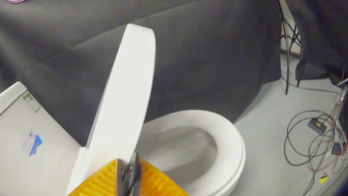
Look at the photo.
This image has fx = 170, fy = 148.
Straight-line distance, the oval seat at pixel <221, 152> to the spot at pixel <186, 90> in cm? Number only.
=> 41.8
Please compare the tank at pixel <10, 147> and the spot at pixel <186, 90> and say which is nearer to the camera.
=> tank at pixel <10, 147>
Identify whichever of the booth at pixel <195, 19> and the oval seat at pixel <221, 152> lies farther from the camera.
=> booth
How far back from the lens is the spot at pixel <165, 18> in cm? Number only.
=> 56.4
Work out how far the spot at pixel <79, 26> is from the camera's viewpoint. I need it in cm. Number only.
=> 51.4
